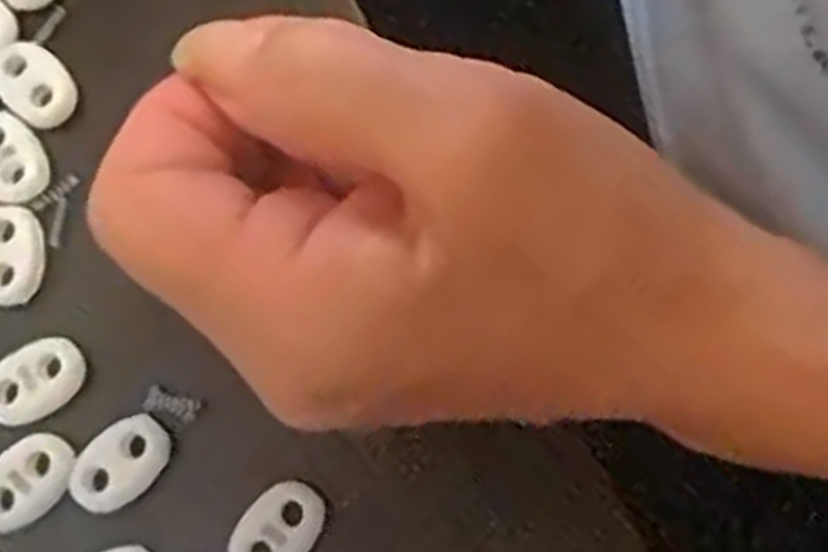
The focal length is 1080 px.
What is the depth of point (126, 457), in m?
0.230
